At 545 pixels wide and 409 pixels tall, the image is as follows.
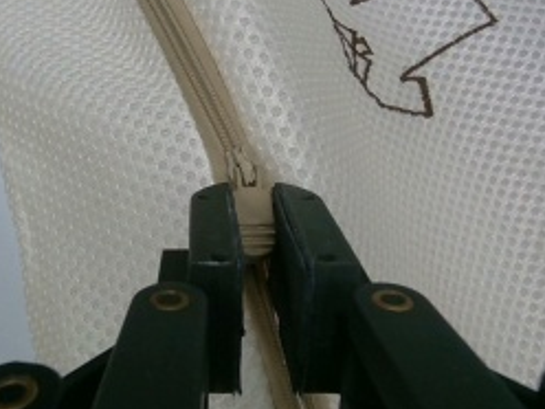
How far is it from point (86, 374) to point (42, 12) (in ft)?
0.45

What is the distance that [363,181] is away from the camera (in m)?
0.16

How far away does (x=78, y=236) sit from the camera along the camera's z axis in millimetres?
119

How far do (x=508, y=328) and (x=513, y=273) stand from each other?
1.7 cm

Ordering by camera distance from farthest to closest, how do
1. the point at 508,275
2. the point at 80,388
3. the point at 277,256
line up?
the point at 508,275 > the point at 277,256 > the point at 80,388

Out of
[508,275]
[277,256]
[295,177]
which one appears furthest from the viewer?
[508,275]

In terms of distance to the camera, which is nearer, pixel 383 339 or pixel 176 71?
pixel 383 339

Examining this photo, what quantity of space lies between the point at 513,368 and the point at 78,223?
13.1 cm

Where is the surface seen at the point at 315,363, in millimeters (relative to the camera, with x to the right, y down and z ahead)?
(7, 26, 80)

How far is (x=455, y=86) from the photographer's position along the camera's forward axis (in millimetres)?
177

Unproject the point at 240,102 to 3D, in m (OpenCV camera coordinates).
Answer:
(-0.008, -0.025, 0.114)

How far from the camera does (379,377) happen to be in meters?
0.06

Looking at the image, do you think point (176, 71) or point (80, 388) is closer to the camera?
point (80, 388)

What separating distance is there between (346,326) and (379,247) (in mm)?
87

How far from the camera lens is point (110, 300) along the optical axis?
0.11 meters

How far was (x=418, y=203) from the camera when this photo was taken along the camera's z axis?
17.2 centimetres

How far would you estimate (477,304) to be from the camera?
0.527 ft

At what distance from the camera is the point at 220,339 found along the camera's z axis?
0.08 meters

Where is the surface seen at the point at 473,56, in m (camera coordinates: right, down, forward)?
(0.071, -0.053, 0.179)

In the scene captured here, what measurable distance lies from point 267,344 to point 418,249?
0.288 feet

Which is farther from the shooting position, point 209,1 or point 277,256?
point 209,1

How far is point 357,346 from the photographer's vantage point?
70 millimetres

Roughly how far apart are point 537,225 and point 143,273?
0.13 m
